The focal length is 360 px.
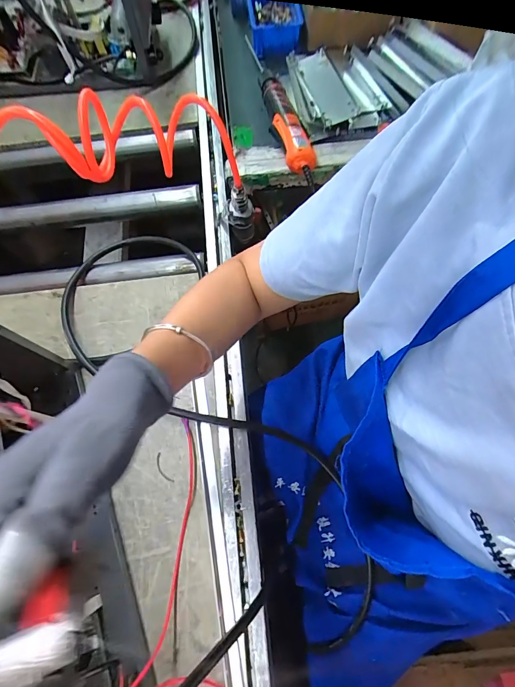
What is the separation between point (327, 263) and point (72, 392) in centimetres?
40.9

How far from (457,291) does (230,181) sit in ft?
1.695

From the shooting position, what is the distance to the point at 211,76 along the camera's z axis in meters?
0.706

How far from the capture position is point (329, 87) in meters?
0.617

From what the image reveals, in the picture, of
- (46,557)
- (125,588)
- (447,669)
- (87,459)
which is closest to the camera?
(46,557)

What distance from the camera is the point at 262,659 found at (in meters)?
0.392

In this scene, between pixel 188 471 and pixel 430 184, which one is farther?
pixel 188 471

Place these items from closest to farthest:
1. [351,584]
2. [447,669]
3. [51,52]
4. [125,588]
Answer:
1. [125,588]
2. [351,584]
3. [447,669]
4. [51,52]

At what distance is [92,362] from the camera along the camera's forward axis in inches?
19.77

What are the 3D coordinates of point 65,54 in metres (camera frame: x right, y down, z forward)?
(-0.383, -0.576, 0.710)

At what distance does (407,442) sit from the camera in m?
0.261

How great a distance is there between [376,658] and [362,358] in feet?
1.539

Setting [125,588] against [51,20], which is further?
[51,20]

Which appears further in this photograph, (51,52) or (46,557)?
(51,52)

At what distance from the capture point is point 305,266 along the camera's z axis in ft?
0.952

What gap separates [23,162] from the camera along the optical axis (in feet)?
2.408

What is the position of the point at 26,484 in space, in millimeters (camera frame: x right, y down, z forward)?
(-109, 66, 167)

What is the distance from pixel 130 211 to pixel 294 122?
13.20 inches

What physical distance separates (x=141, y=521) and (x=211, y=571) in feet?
0.347

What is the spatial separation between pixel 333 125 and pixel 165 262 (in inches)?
14.52

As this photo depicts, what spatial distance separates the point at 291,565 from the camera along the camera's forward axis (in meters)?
0.555

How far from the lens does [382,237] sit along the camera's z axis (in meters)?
0.228

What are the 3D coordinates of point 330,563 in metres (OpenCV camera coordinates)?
(0.110, 0.331, 0.536)
